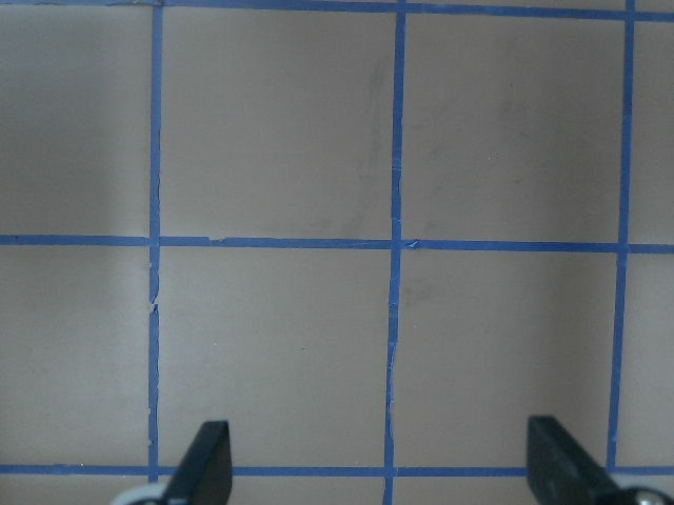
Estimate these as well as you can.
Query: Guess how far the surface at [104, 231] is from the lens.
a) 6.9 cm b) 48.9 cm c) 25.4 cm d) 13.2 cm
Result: b
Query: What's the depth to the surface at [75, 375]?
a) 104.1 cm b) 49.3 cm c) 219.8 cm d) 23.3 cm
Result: b
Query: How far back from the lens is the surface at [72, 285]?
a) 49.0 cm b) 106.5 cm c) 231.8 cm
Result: a
